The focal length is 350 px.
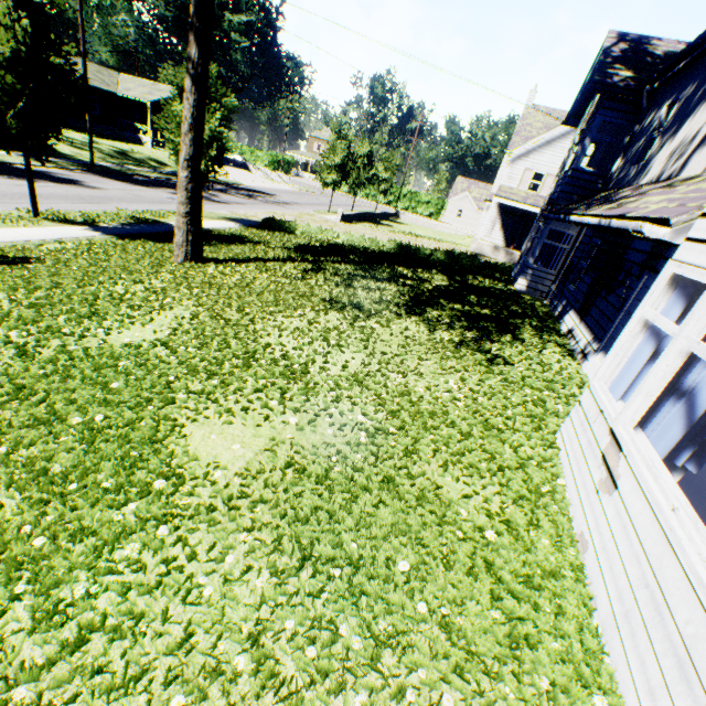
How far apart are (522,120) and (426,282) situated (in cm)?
2757

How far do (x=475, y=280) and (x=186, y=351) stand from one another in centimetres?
1170

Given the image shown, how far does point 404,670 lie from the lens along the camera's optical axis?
2.27 m

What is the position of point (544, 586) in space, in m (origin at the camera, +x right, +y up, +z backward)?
(1.56, -1.90, -2.88)

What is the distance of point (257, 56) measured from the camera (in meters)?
78.4

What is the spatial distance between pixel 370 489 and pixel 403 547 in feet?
2.27

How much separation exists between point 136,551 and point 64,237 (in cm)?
1220

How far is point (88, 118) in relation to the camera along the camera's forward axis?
21.8 metres

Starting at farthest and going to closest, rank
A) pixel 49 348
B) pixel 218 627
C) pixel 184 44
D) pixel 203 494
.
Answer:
pixel 184 44
pixel 49 348
pixel 203 494
pixel 218 627

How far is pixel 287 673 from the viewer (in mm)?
2092

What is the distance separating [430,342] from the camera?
7395 mm

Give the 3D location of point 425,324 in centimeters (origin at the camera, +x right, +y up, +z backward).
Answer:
(176, 68, -859)

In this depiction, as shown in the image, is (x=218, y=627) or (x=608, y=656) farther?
(x=608, y=656)

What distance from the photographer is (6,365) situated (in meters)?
4.50

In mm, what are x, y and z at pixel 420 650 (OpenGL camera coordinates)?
(453, -1985, -2357)

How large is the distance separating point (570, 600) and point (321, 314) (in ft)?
21.1

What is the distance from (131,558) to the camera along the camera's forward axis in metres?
2.62

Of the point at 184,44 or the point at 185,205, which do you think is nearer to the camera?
the point at 185,205

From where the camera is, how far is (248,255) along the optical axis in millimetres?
12734

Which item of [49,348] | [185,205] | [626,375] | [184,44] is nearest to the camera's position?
[626,375]

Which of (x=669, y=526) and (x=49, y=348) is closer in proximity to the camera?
(x=669, y=526)

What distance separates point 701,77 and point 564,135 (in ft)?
77.9

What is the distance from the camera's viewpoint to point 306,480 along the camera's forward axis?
362cm
